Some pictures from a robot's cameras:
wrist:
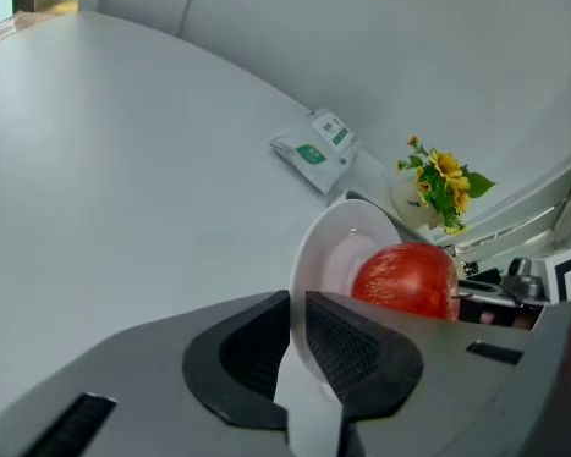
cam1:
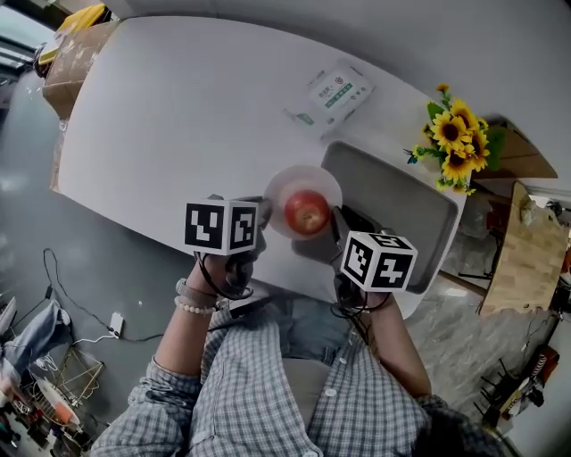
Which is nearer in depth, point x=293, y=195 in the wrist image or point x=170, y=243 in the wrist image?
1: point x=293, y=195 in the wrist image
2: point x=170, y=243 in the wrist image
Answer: 2: point x=170, y=243 in the wrist image
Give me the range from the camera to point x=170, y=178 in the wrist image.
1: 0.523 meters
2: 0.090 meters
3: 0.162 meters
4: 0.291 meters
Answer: 3: 0.162 meters
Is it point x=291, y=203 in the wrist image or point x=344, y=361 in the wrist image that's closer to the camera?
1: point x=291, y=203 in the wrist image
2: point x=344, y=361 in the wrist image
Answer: 2: point x=344, y=361 in the wrist image
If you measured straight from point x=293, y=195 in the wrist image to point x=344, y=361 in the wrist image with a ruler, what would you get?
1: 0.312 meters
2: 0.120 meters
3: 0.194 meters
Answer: 3: 0.194 meters
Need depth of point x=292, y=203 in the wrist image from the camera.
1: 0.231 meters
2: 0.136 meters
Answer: 1: 0.231 meters
